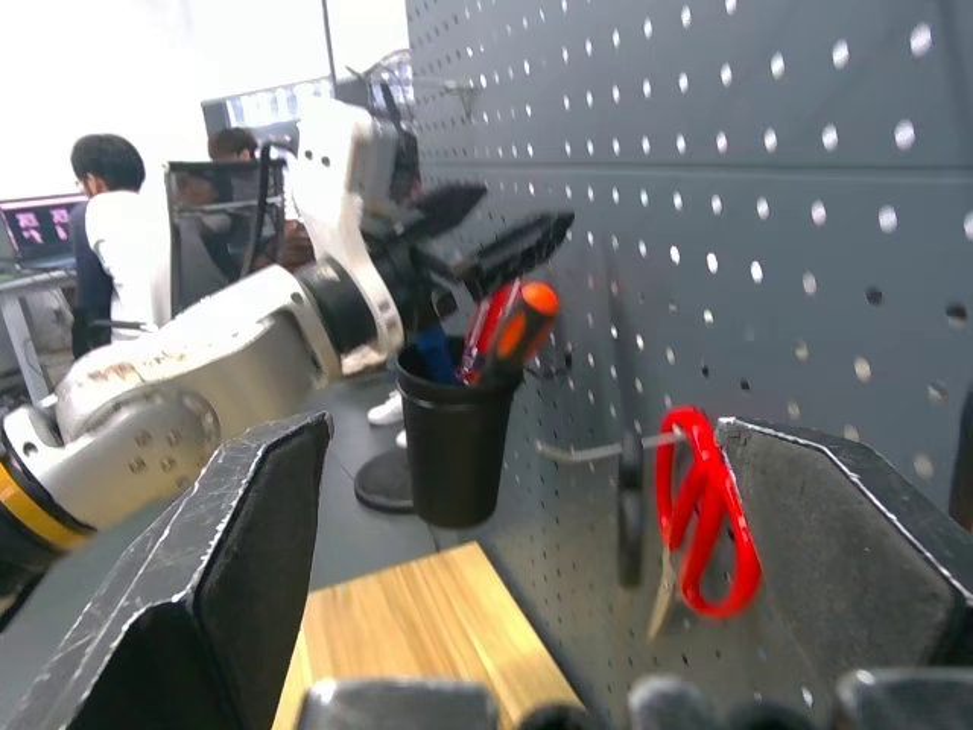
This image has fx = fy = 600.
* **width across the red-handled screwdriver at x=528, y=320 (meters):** 0.028
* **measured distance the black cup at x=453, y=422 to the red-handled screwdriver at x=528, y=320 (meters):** 0.082
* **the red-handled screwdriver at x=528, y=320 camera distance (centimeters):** 34.1
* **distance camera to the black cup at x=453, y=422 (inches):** 14.7
